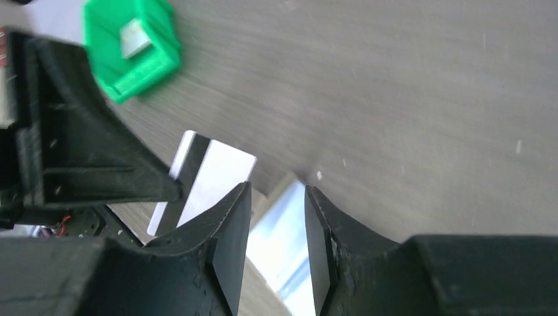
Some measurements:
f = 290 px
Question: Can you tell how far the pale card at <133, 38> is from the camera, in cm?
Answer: 48.1 cm

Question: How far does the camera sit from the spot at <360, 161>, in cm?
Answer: 28.6 cm

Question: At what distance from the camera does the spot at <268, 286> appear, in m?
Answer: 0.290 m

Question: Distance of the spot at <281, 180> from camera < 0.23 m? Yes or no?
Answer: no

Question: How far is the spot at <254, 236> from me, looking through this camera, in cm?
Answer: 30.1 cm

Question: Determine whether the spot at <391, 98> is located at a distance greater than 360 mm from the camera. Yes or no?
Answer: no

